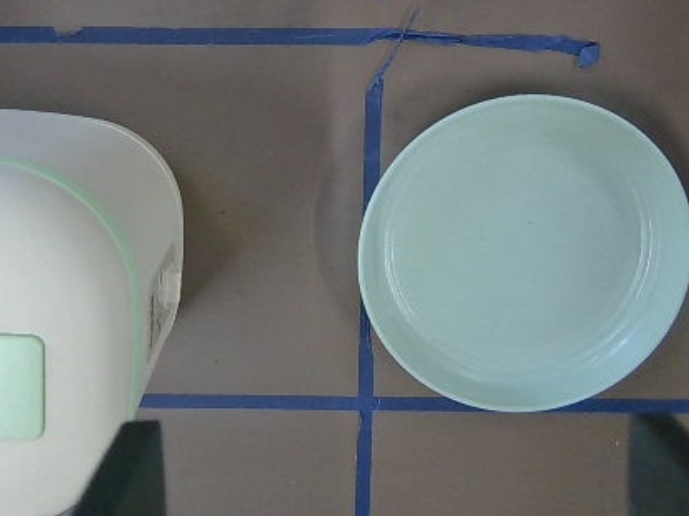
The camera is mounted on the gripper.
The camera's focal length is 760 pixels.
Operator: What advance is still needed to bring the fingertips level with the pale green button at pixel x=9, y=358? A rough figure will do. Spell it out.
Robot: fourteen centimetres
Operator: Which side would I find the pale green button at pixel x=9, y=358 on relative to my fingers, left or right?
Robot: left
